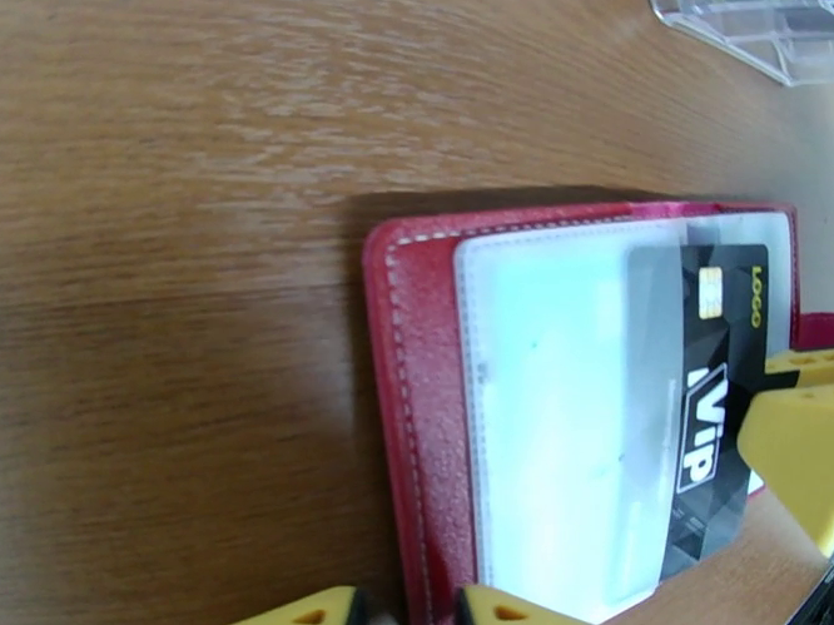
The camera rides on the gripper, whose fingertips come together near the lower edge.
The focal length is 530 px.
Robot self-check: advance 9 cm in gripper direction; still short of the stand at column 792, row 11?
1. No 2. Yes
1
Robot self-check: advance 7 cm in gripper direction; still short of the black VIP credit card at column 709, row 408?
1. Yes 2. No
2
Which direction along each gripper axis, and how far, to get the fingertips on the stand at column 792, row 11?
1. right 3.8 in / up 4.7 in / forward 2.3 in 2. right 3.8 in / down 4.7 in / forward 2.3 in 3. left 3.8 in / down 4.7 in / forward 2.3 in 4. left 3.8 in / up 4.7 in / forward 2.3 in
1
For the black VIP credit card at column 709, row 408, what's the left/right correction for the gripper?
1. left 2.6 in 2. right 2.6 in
2
